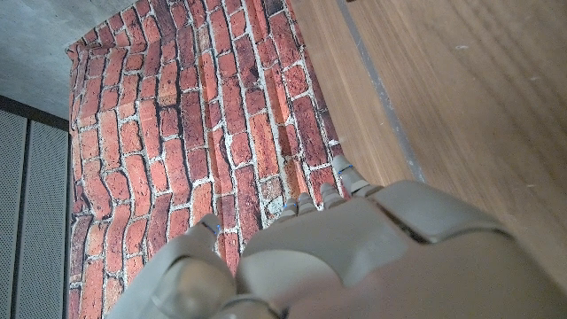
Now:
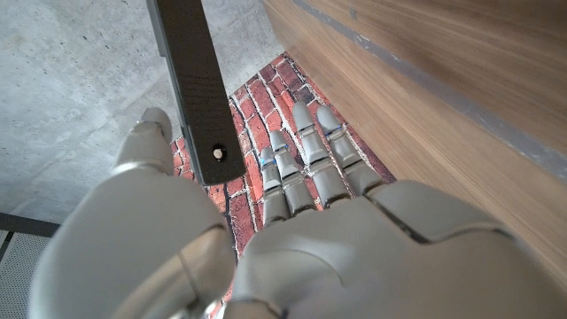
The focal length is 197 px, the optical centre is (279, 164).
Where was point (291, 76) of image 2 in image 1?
out of view
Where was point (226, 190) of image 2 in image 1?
[178, 84]
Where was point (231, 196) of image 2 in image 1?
[183, 91]
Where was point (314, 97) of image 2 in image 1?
[283, 8]
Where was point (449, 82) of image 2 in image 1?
[354, 17]
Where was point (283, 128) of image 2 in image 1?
[246, 34]
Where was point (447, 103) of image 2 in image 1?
[352, 36]
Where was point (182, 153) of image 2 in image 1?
[130, 31]
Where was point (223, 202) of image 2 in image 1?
[174, 95]
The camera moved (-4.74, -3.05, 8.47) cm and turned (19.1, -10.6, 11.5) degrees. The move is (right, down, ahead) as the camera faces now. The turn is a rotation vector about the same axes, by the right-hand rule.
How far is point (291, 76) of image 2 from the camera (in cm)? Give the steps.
In image 1: out of view, so can't triangulate
Depth ≈ 76.2 cm
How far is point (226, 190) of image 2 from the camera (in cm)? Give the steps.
In image 1: (178, 84)
Lens distortion: small, but non-square pixels can throw off triangulation
Depth ≈ 65.0 cm
